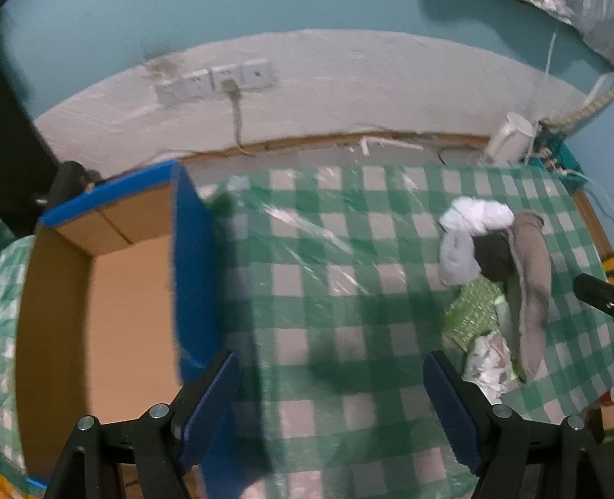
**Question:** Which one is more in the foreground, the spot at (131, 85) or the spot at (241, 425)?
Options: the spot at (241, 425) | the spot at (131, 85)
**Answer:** the spot at (241, 425)

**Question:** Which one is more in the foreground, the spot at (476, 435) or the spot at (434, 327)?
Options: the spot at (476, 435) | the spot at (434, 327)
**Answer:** the spot at (476, 435)

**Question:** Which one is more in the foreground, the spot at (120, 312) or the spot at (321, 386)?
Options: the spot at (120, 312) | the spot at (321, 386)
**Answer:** the spot at (321, 386)

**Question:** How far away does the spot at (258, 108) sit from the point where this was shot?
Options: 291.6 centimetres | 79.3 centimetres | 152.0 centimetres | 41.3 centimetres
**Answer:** 79.3 centimetres

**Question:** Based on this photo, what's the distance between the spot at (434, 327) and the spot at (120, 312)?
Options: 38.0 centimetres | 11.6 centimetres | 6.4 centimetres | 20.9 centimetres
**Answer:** 38.0 centimetres

